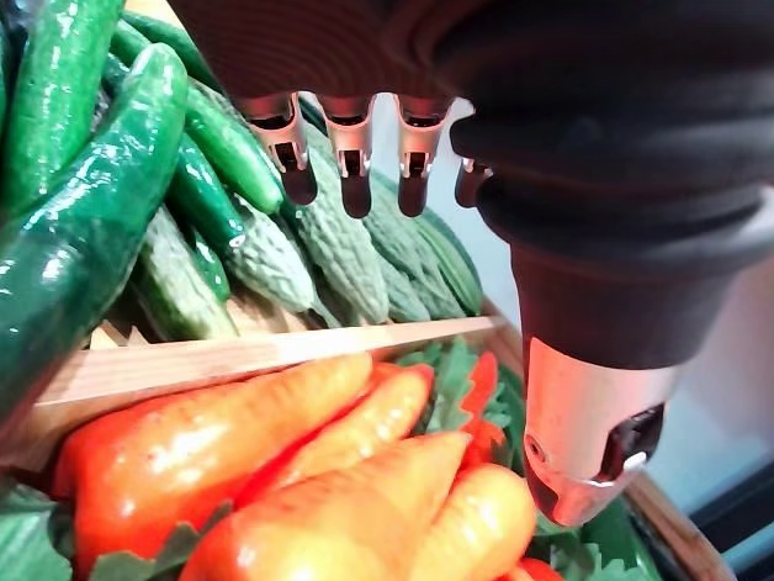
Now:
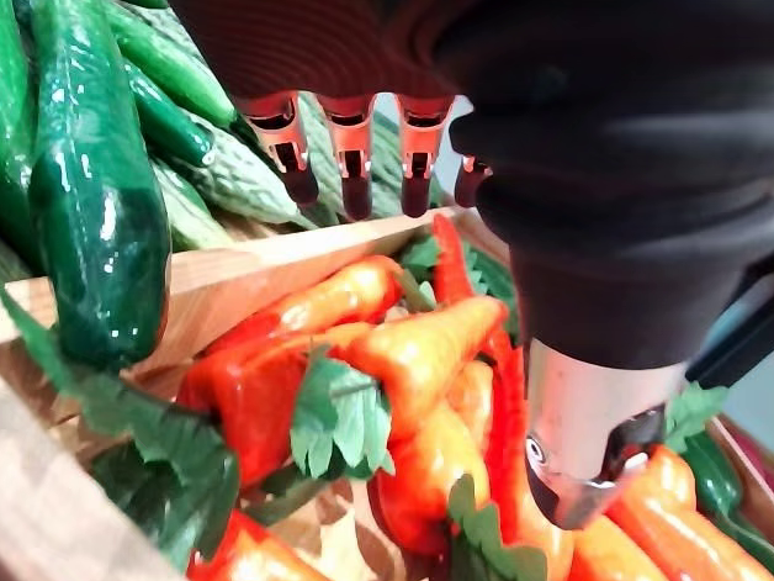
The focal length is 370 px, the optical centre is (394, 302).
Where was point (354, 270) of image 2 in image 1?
[352, 373]
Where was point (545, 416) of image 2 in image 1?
on the gripper
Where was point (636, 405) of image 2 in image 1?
on the gripper
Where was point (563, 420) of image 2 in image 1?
on the gripper
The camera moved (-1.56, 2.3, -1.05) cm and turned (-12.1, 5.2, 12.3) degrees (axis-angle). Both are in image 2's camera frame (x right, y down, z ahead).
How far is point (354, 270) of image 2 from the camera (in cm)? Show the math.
Same point in image 1: (352, 373)
Lens distortion: small
Without the rotation = (352, 373) rotated by (12.1, -5.2, -12.3) degrees = (327, 306)
Disparity in y = 306 - 270 = 36 px
Pixels from centre = 306 - 302 = 4 px
Depth = (focal length * move down - pixels from centre * move ahead) / disparity = (370 * 2.3 - 4 * (-1.05)) / 36 = (851 - (-4.2)) / 36 = 855.2 / 36 = 23.8 cm
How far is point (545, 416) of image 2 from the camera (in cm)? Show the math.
Same point in image 1: it moves with the camera, so can't triangulate
Depth ≈ 8.5 cm
